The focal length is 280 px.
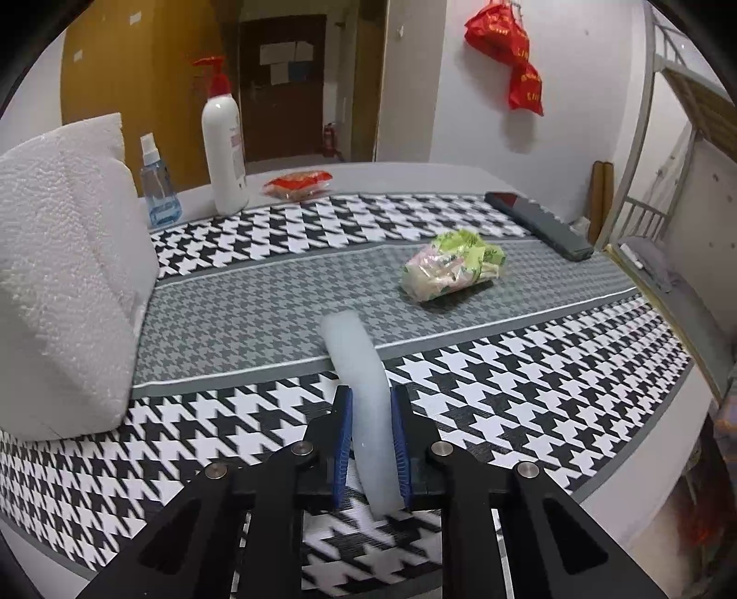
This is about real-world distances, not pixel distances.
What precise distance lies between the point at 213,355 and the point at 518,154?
168.2 cm

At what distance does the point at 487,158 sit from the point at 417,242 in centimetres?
134.8

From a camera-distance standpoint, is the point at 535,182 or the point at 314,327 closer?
the point at 314,327

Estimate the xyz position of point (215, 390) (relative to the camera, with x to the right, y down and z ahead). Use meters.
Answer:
(-0.088, 0.039, 0.141)

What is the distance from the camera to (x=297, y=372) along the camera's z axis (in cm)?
15.4

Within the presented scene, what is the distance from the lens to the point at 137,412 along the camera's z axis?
0.121 metres

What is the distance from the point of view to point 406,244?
25.5cm

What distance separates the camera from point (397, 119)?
4.540ft

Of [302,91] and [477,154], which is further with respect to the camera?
[302,91]

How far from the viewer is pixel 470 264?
19.0 centimetres

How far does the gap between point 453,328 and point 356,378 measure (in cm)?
8.2

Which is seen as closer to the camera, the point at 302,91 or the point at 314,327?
the point at 314,327

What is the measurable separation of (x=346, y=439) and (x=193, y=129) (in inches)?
79.73

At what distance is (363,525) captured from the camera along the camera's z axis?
0.327ft

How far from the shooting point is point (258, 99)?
8.157 ft

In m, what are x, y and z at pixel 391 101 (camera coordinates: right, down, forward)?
(0.129, -1.378, 1.391)

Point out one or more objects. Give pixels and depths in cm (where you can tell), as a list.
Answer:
- pump bottle (224, 148): 23.3 cm
- red packet (297, 182): 30.8 cm
- houndstooth cloth (530, 392): 15.0 cm
- spray bottle (157, 189): 25.6 cm
- long pale foam strip (355, 350): 14.6 cm
- big white foam block (60, 286)

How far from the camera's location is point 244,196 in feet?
0.971
